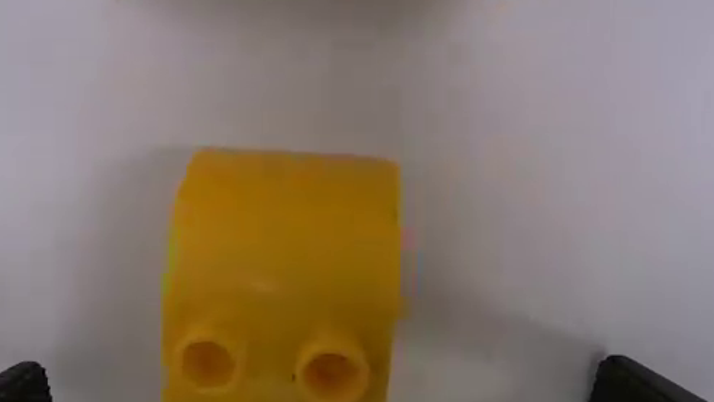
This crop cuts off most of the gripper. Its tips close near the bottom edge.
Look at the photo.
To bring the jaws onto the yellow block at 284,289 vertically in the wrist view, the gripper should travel 30 mm up.
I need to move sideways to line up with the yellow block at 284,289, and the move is 5 mm to the left.
